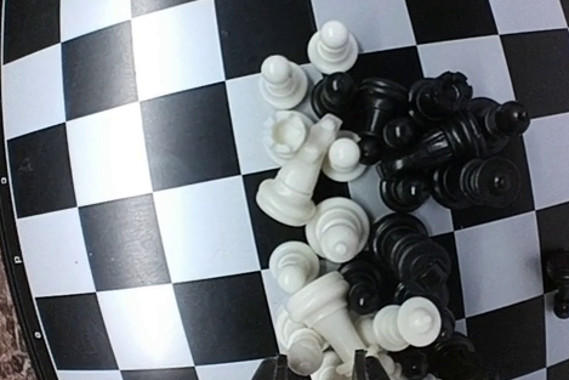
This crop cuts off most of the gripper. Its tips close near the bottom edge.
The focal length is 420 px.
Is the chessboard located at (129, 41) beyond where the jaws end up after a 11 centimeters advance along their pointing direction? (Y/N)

N

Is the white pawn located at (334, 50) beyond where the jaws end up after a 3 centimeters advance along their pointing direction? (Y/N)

Y

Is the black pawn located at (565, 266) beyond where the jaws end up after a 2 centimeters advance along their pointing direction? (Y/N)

Y

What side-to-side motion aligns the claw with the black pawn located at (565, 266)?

right: 8.2 centimeters

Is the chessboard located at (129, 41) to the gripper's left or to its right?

left

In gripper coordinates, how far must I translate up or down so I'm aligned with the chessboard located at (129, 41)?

up: 6.9 centimeters

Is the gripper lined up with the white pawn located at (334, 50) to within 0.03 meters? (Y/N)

N

